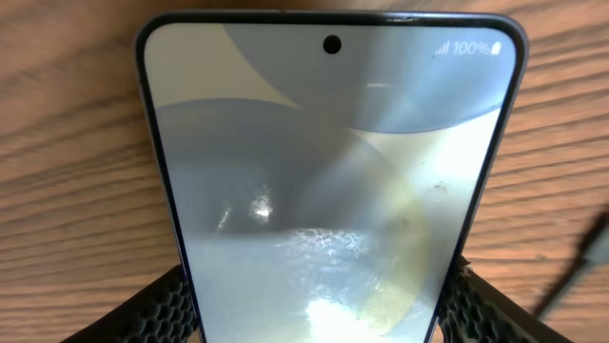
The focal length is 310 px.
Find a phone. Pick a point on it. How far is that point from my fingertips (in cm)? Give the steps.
Where the fingertips would meet: pixel (302, 281), depth ~ 9.5 cm
Phone: pixel (326, 114), depth ~ 6.6 cm
Ahead = object depth - fingertip depth = 6.6 - 9.5 = -2.9 cm
Right of the fingertips ~ 0.6 cm
Down from the fingertips ~ -4.6 cm
Total distance = sqrt(ahead**2 + right**2 + down**2) = sqrt((-2.9)**2 + 0.6**2 + (-4.6)**2) = 5.5 cm
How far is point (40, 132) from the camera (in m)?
0.107
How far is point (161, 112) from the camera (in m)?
0.066
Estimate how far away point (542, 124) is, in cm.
10.8
